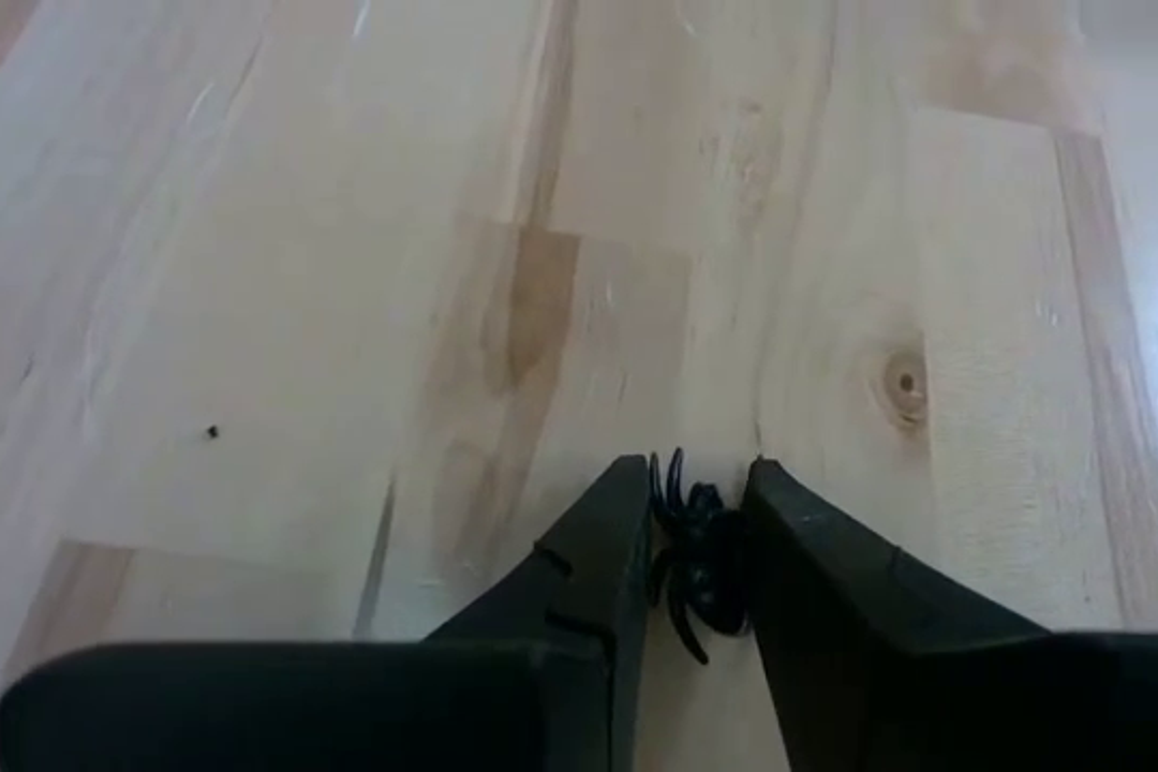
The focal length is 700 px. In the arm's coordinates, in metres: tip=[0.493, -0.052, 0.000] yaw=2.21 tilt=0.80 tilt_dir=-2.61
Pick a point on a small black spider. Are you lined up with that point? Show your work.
Small black spider: at (695, 577)
Where the gripper would land if it went straight down: (704, 499)
Error right in the picture ≈ -0.002 m
Error up in the picture ≈ -0.012 m
Picture right, in the arm's axes = (cos(yaw), sin(yaw)) = (cos(2.21), sin(2.21)) = (-0.597, 0.803)
Picture up, in the arm's axes = (-sin(yaw), cos(yaw)) = (-0.803, -0.597)
Move = error right * picture right + error up * picture up = -0.002 * (-0.597, 0.803) + (-0.012) * (-0.803, -0.597) = (0.011, 0.006) m
Goal = tip + move = (0.493, -0.052) + (0.011, 0.006) = (0.504, -0.046) m
Length of the move = sqrt(0.011^2 + 0.006^2) = 0.013 m
Lined up (within 0.02 m)? 0.013 < 0.02, so yes
